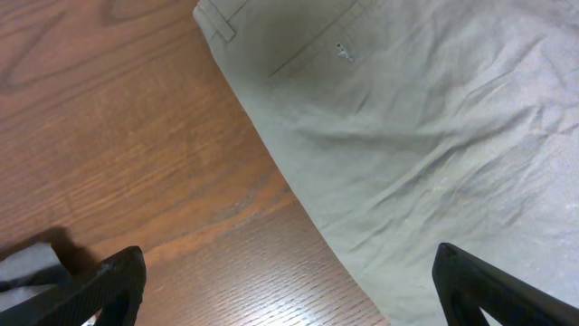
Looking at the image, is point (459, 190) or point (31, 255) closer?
point (459, 190)

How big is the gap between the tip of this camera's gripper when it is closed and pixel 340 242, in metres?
0.176

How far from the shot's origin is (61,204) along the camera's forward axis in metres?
0.293

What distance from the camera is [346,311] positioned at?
26.8cm

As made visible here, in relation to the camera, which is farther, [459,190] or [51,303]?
[459,190]

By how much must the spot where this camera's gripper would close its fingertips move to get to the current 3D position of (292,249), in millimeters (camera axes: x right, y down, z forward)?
(6, 47, 179)

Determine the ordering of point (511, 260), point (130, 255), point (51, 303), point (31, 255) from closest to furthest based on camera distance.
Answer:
point (51, 303)
point (130, 255)
point (511, 260)
point (31, 255)

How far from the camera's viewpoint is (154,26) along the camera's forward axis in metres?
0.296

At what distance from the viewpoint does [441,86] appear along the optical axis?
248mm

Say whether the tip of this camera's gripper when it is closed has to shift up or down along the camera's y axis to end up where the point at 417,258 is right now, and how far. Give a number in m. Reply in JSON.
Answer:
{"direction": "down", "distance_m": 0.048}

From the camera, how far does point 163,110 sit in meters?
0.291

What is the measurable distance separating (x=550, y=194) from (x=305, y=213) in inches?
8.00

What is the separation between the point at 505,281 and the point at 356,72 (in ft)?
0.711

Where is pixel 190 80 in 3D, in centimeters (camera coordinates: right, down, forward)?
(-9.6, -8.1, 29.0)

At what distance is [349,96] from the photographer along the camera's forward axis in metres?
0.259

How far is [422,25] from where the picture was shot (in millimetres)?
248

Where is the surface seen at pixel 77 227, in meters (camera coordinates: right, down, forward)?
(-0.209, 0.066, 0.290)

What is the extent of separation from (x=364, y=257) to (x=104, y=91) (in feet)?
0.981

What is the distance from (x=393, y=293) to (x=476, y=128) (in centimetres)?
15.8

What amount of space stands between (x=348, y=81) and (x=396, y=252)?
15.5 cm

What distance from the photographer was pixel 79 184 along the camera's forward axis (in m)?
0.292

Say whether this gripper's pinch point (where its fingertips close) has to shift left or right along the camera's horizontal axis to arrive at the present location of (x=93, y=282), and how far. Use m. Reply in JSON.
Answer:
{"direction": "left", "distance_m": 0.049}

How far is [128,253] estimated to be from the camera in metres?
0.089

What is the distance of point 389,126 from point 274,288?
7.10 inches

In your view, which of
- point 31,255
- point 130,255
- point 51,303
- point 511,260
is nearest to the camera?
point 51,303

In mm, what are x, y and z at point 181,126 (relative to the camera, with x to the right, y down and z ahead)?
(-104, -35, 288)

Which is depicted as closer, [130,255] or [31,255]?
[130,255]
